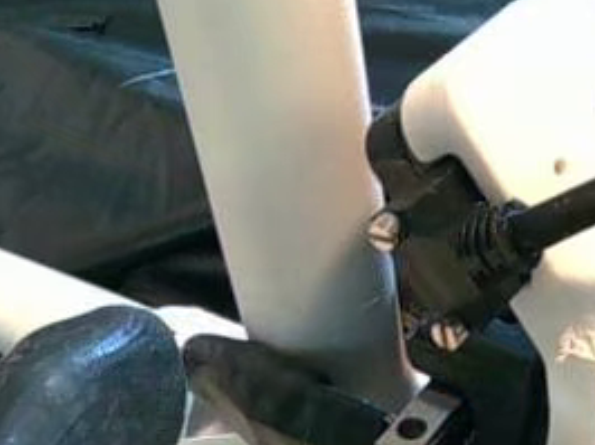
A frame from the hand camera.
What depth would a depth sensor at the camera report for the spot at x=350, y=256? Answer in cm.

Estimated at 19.4cm.

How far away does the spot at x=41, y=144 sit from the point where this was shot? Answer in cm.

Its depth is about 49.2cm.

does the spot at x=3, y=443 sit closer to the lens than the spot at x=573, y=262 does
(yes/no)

yes

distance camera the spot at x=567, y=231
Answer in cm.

That's 13.9cm.

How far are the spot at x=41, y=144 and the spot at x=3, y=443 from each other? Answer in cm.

Estimated: 44.1cm.

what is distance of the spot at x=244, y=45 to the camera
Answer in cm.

Approximately 17.4cm.

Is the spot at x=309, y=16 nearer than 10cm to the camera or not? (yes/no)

no

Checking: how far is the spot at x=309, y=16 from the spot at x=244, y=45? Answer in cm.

My estimate is 1.3cm.

